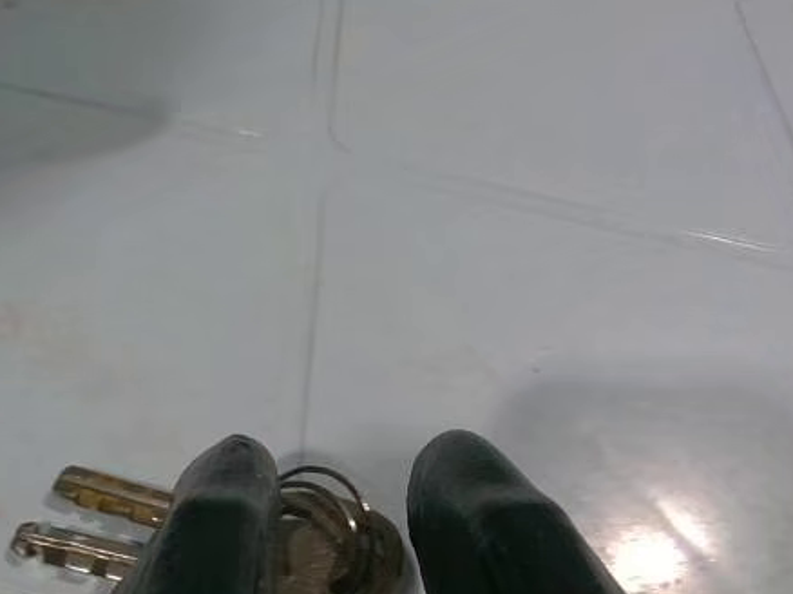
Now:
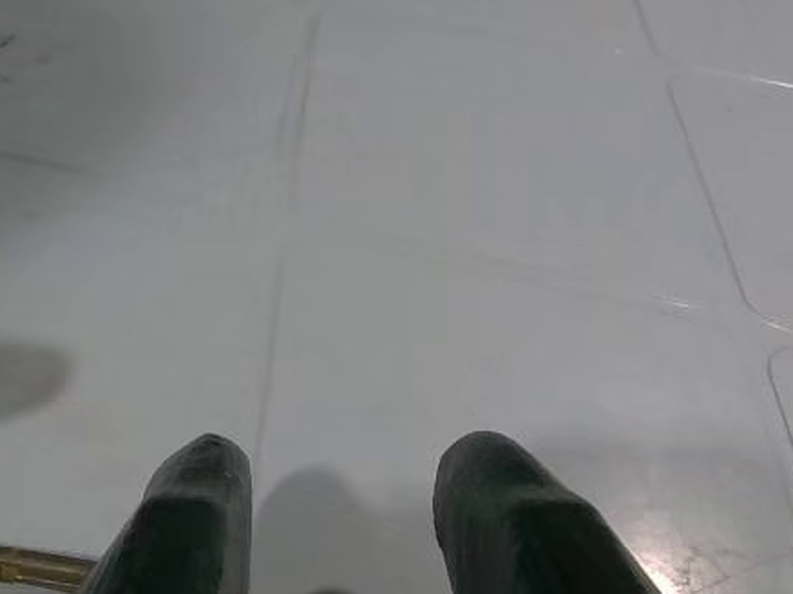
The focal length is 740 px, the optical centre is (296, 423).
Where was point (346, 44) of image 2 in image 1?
out of view
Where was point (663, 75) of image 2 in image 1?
out of view
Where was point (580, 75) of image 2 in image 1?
out of view
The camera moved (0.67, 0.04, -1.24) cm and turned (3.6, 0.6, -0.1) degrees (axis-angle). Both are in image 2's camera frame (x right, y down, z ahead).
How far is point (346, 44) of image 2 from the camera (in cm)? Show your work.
In image 1: out of view, so can't triangulate
Depth ≈ 21.1 cm
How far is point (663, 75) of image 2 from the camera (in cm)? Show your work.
In image 1: out of view, so can't triangulate
Depth ≈ 21.2 cm
